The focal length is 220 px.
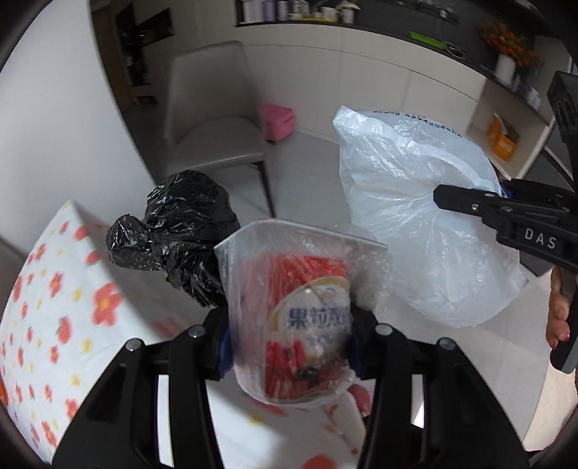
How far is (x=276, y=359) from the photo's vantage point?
0.210ft

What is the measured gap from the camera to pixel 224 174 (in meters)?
1.415

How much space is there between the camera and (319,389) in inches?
2.67

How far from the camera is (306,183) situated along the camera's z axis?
134.2cm

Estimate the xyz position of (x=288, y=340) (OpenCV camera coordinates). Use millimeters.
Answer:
(-1, 34, 65)

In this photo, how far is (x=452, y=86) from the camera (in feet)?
2.530

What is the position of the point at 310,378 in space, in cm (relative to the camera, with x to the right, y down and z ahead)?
(0.7, 5.2, 6.7)

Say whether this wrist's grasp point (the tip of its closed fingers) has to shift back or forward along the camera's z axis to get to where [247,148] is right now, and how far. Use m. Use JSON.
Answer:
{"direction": "forward", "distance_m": 0.729}

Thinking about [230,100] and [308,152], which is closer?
[230,100]

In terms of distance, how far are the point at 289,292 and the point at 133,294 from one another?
0.278 meters

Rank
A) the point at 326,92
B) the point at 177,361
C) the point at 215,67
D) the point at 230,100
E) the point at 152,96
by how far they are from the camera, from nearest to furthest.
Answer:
the point at 177,361, the point at 215,67, the point at 230,100, the point at 326,92, the point at 152,96

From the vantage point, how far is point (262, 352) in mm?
64

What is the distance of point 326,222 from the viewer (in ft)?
3.842

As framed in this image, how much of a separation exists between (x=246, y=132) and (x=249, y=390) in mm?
1031

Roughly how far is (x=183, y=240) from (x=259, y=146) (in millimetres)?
861

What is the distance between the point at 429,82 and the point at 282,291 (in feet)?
4.670

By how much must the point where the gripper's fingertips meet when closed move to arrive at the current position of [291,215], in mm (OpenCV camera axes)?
(8, -135, 1073)

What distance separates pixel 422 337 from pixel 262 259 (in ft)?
3.541

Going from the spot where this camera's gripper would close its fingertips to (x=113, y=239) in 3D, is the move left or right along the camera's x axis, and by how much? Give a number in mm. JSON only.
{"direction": "left", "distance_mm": 119}

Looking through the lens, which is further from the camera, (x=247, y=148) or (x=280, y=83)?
(x=280, y=83)

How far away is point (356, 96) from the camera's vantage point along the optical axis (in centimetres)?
121.7

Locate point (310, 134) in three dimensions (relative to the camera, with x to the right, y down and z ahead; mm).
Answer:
(161, -808, 1668)

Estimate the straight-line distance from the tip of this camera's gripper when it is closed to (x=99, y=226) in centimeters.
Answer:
48.4

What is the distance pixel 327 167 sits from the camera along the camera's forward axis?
142.9cm

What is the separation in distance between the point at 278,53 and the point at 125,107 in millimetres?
3315

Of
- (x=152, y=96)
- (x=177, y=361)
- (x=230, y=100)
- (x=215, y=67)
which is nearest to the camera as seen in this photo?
(x=177, y=361)

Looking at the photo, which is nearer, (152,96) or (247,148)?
(247,148)
